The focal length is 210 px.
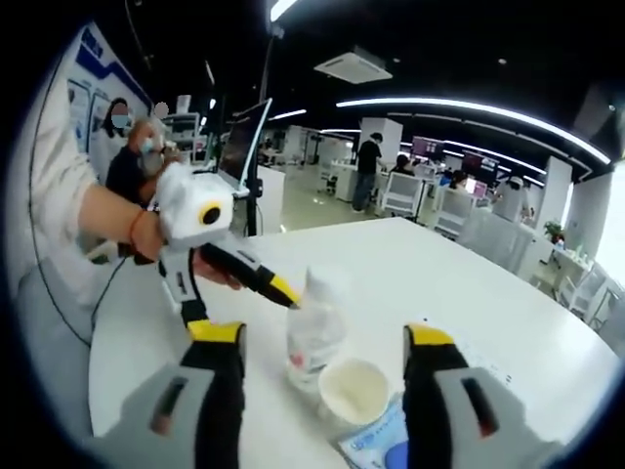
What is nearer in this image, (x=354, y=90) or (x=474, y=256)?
(x=474, y=256)

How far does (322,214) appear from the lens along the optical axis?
333.4 cm

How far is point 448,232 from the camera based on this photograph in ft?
6.754

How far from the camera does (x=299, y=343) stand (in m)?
0.164

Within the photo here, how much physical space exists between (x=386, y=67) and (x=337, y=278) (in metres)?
3.486

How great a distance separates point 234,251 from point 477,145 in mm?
6310

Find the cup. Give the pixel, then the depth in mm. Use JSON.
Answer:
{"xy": [354, 389], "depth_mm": 169}

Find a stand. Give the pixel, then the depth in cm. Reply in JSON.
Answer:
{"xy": [252, 207], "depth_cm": 66.4}

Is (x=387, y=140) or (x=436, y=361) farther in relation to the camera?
(x=387, y=140)

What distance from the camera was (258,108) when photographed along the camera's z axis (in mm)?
454

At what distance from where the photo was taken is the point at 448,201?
203.3 centimetres

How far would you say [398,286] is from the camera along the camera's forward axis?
0.446 m

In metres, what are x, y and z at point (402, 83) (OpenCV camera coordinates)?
(1.538, -2.933, 2.874)

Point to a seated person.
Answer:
[124, 156]

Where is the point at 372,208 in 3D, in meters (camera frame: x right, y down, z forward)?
(0.949, -0.538, 3.767)

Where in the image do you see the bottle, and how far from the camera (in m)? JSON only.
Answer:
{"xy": [314, 326], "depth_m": 0.157}

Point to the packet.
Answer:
(381, 447)

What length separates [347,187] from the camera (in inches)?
164.73

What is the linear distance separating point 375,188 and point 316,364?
143.95 inches

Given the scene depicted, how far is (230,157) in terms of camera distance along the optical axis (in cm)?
57.5

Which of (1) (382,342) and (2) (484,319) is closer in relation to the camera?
(1) (382,342)

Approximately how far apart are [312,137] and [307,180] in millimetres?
1323
